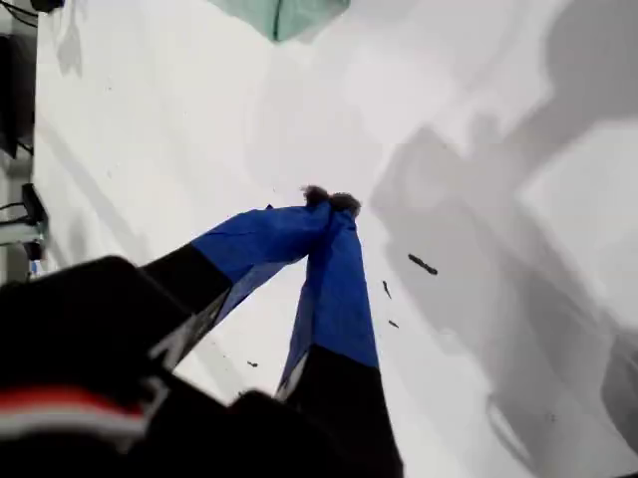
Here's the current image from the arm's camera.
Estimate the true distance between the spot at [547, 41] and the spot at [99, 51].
0.383 m
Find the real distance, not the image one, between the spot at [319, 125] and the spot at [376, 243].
0.068 m
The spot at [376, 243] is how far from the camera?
0.232 m
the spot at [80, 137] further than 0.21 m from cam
Yes
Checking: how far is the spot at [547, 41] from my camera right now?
0.168 m
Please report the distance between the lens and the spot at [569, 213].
0.169 m
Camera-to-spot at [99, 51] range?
0.427 m
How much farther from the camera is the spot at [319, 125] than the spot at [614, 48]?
0.095 m
